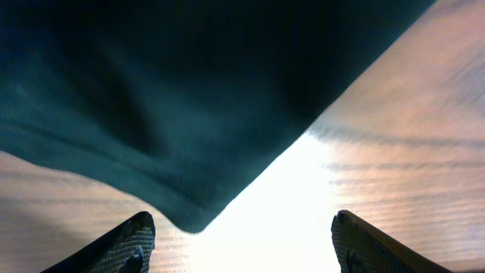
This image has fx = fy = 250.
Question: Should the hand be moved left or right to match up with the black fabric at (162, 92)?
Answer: The black fabric at (162, 92)? left.

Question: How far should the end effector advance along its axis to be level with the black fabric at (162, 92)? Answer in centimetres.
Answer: Something like 3.2 centimetres.

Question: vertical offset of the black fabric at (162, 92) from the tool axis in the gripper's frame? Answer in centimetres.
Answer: Move the gripper 4.3 centimetres up.

